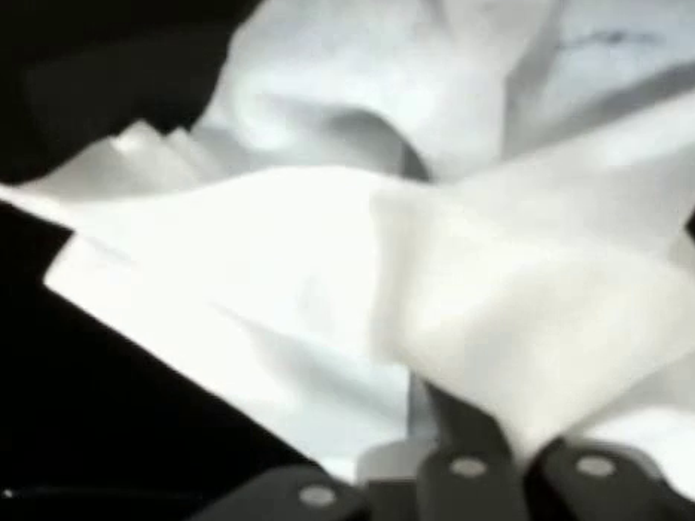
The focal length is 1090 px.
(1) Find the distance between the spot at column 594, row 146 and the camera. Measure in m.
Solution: ~0.142 metres.
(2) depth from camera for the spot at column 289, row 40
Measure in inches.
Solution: ~5.8 inches.
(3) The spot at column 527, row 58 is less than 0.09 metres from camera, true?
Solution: No.
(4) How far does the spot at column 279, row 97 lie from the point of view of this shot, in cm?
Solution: ~15.1 centimetres.
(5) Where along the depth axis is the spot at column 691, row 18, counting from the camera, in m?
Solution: ~0.136 metres.
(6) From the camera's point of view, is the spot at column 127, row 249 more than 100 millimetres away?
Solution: Yes.
